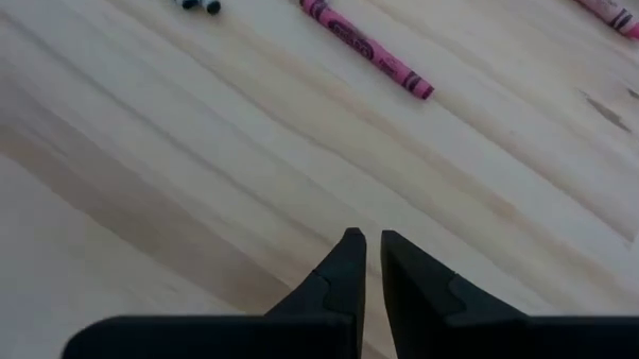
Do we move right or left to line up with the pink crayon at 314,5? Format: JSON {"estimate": "left"}
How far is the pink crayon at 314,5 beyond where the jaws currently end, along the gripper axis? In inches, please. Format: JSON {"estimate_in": 4.0}
